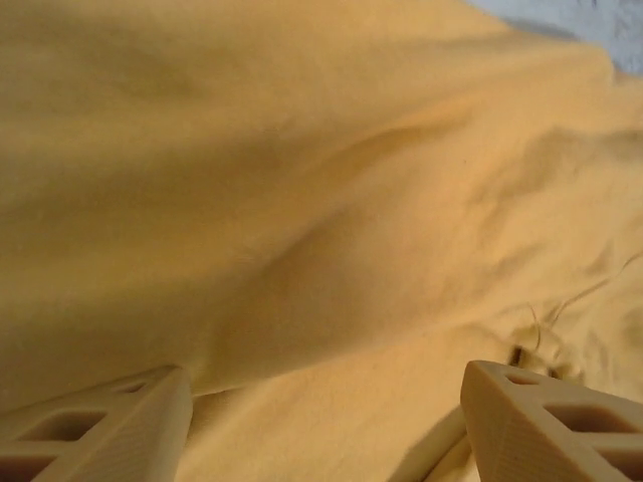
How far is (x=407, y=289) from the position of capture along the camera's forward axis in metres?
0.123

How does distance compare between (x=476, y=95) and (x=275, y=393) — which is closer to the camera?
(x=275, y=393)

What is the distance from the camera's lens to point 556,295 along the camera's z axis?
0.170 m

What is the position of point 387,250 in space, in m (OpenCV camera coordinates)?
(0.021, 0.004, 0.120)

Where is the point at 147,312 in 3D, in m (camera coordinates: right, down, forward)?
(-0.036, 0.016, 0.081)

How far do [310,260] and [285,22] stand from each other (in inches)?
2.41

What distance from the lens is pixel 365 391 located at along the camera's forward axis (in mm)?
125

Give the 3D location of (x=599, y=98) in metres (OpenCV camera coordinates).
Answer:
(0.136, -0.067, 0.187)

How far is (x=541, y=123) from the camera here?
0.549ft

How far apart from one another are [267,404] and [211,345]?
0.027 metres

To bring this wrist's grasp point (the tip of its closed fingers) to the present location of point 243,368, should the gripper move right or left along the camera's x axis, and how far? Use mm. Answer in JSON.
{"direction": "left", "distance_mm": 19}

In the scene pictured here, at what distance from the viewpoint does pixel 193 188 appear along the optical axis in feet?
0.288

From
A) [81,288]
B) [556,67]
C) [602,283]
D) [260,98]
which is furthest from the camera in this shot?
[602,283]

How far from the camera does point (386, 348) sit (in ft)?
0.423

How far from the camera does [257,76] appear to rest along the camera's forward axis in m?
0.095

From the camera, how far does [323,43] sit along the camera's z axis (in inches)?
4.18

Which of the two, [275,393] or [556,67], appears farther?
[556,67]

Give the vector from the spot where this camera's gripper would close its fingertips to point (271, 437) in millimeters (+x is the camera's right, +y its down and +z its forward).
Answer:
(-13, 20, 13)

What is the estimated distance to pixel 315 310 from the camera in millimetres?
105

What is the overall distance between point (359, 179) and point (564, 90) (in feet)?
0.405

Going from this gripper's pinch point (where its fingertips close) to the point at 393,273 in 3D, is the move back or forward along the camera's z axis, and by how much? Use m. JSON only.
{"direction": "forward", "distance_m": 0.027}

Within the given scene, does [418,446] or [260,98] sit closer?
[260,98]

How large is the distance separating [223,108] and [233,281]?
0.132 ft

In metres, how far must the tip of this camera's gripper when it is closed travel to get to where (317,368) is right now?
0.022

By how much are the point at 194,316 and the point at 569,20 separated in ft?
0.664

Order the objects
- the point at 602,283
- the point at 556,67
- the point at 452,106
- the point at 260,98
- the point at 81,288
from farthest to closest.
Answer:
the point at 602,283, the point at 556,67, the point at 452,106, the point at 260,98, the point at 81,288

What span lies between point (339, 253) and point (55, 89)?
0.074 metres
